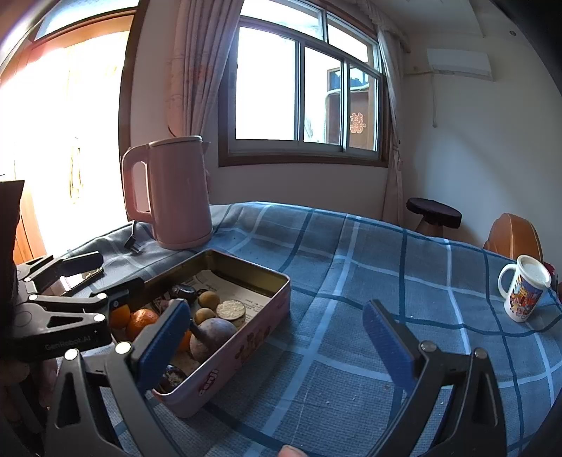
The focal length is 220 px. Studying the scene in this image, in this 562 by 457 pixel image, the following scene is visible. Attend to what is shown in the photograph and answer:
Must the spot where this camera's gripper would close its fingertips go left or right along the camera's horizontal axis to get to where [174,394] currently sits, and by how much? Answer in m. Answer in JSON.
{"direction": "left", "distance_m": 0.074}

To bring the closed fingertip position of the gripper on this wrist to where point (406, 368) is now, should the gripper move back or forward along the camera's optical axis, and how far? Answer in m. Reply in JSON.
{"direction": "back", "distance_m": 0.068}

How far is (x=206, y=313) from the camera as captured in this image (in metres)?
0.226

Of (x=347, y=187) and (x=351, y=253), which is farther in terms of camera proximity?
(x=347, y=187)

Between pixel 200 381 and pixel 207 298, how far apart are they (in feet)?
0.406

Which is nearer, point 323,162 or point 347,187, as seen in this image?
point 323,162

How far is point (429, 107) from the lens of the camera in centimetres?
159.4

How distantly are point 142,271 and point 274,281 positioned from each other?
0.752 ft

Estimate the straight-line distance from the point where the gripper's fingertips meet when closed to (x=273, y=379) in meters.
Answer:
0.107

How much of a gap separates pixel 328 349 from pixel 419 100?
2.779 m

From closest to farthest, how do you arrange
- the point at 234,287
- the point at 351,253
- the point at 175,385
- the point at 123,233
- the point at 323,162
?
the point at 175,385
the point at 234,287
the point at 351,253
the point at 123,233
the point at 323,162

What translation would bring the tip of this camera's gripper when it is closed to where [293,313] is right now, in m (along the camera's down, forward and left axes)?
(0.057, 0.136, -0.024)

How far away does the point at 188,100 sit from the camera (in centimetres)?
80.4

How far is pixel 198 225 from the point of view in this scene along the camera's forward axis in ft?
1.420

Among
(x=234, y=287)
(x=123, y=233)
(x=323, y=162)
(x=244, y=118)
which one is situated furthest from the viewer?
(x=323, y=162)

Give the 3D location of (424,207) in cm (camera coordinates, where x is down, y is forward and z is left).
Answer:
(-30.3, 160.9, -137.5)

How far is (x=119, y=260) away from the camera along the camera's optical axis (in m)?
0.351

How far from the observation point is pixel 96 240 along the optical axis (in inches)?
14.46

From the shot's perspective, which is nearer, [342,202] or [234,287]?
[234,287]

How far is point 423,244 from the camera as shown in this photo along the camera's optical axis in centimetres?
34.9

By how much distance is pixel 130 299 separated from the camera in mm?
134

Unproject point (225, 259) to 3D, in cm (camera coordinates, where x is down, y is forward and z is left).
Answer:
(2.8, 31.5, 7.3)

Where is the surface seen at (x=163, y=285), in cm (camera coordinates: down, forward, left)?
(6.1, 26.2, 15.1)

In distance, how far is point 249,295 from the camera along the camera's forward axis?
0.961 ft

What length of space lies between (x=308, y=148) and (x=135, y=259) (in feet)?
4.776

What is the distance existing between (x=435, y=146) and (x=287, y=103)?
1760 millimetres

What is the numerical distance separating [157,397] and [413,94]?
2966 mm
